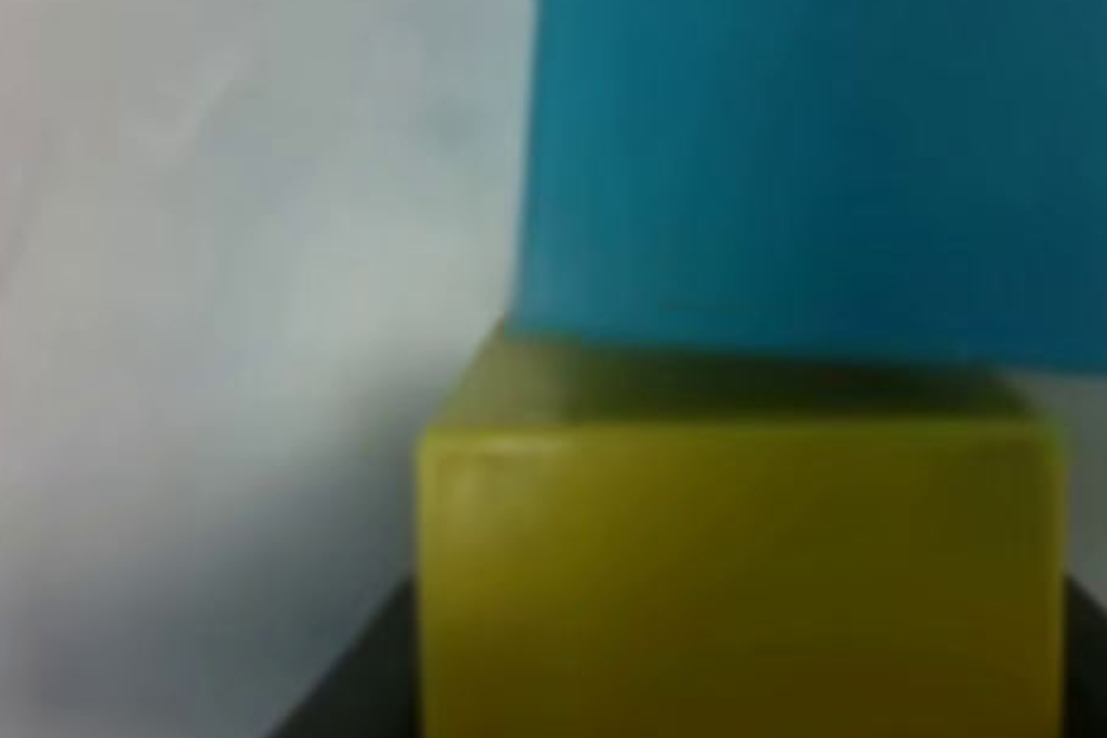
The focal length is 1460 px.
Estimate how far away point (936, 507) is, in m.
0.10
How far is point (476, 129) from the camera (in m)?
0.13
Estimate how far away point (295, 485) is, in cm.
13.1
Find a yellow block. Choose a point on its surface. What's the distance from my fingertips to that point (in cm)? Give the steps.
Where the fingertips would meet: at (693, 640), depth ≈ 12.0 cm
Yellow block: at (741, 623), depth ≈ 9.8 cm
Forward = object depth − fingertip depth = 9.8 − 12.0 = -2.2 cm
Right of the fingertips ≈ 0.3 cm
Down from the fingertips ≈ -0.7 cm
Straight-line distance = √(forward² + right² + down²) = √((-2.2)² + 0.3² + (-0.7)²) = 2.3 cm
